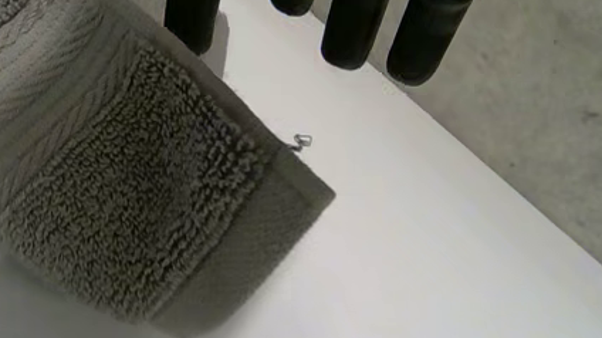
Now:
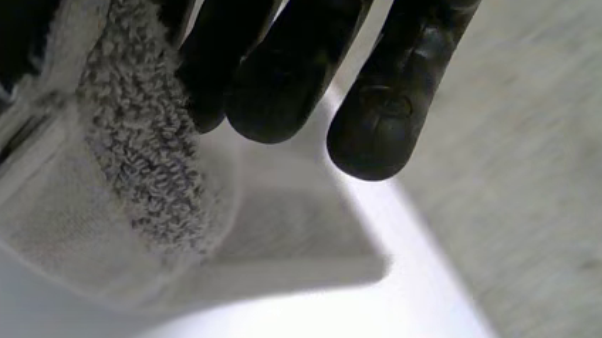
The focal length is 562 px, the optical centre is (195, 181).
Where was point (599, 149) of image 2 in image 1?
[572, 18]
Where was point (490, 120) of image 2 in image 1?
[475, 20]
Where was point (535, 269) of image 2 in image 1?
[545, 133]
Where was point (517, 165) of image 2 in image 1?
[507, 51]
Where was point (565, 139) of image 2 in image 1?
[542, 18]
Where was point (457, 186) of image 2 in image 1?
[462, 84]
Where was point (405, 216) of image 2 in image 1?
[425, 120]
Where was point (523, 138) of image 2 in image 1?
[506, 27]
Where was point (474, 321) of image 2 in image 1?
[507, 191]
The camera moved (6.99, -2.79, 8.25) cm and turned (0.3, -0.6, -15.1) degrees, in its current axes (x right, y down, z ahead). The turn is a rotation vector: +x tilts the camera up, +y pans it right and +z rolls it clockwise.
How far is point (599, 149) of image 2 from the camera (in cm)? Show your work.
In image 1: (572, 18)
Lens distortion: too large to triangulate
Estimated depth ≈ 47.4 cm
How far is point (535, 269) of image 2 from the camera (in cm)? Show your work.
In image 1: (545, 133)
Lens distortion: small
Corrected for the turn = (545, 133) rotated by (-0.3, 0.6, 15.1) degrees = (553, 230)
Parallax in y = 230 - 269 = -39 px
Pixels from centre = 230 - 181 = 49 px
Depth = (focal length * move down - pixels from centre * move ahead) / parallax = (562 * (-2.79) - 49 * 8.25) / (-39) = (-1567.98 - 404.25) / (-39) = -1972.23 / (-39) = 50.6 cm
